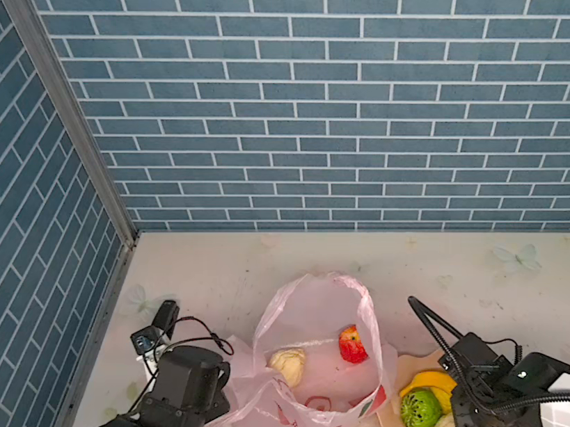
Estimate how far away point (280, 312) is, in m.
0.84
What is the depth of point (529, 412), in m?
0.59
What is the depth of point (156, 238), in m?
1.22
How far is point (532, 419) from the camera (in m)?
0.58
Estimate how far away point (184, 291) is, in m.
1.13
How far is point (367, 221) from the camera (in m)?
1.26
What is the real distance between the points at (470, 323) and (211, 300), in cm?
55.8
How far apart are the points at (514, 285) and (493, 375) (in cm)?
55.4
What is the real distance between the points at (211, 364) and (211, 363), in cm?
0.1
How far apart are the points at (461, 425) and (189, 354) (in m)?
0.41
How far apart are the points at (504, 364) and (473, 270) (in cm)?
53.1
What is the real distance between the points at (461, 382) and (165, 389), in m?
0.37
